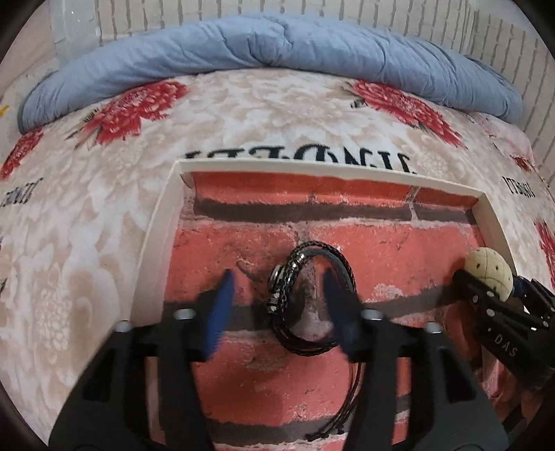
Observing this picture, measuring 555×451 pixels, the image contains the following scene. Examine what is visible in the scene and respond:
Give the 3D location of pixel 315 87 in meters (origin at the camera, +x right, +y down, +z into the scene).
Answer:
(0.073, -0.258, 0.352)

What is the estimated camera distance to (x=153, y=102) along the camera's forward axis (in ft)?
1.00

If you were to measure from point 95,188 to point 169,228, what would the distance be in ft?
0.47

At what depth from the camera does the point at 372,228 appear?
166 millimetres

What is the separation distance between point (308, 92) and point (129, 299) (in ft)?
1.28

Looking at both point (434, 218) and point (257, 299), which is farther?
point (434, 218)

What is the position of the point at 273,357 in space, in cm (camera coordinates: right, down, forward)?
(-0.2, 8.0, 10.7)

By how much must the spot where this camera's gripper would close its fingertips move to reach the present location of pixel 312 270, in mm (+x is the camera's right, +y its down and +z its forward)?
(24, -1, 11)

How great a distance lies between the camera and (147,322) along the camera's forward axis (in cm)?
9.6

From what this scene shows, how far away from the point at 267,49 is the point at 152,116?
29.4 cm

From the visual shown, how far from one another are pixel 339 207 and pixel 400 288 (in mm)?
84

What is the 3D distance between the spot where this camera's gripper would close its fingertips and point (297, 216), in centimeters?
5.5

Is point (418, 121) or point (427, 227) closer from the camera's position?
point (427, 227)

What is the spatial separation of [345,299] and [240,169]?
118mm

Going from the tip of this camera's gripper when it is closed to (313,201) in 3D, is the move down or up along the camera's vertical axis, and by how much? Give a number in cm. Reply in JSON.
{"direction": "up", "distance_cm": 5.1}

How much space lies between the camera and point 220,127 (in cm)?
24.3

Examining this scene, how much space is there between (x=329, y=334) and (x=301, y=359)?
23 mm

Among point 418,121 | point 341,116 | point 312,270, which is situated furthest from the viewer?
point 418,121

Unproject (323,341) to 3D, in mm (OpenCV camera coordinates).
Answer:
(28, 73, 114)

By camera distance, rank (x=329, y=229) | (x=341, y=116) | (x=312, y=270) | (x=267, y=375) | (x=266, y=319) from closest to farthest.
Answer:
(x=267, y=375) < (x=266, y=319) < (x=312, y=270) < (x=329, y=229) < (x=341, y=116)

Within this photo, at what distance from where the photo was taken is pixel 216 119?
0.26 meters

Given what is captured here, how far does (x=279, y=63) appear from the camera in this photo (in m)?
0.40

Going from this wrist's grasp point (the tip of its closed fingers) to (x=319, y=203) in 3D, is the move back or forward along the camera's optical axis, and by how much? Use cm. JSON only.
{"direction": "forward", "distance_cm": 4.6}

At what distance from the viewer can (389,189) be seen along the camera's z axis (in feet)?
0.56

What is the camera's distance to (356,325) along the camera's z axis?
6.9 cm

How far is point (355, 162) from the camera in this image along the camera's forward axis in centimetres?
21.7
